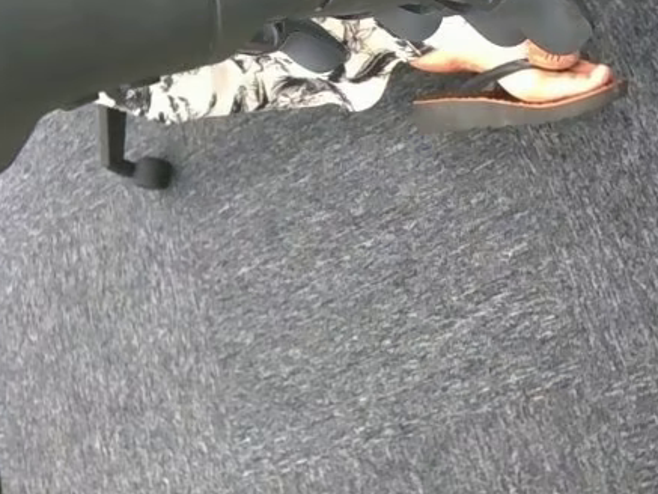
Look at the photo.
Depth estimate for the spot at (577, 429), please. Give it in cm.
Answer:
around 61.4 cm
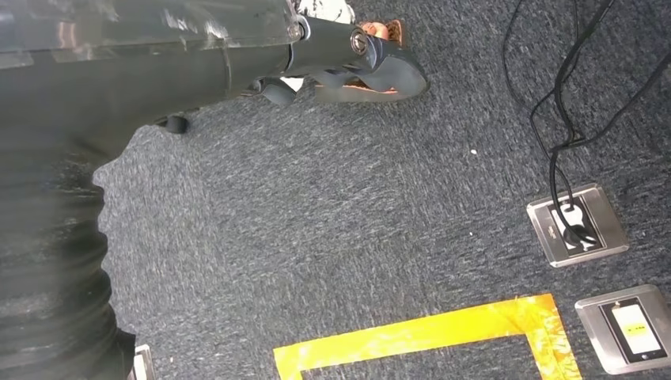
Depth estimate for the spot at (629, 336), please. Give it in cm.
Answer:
around 51.5 cm
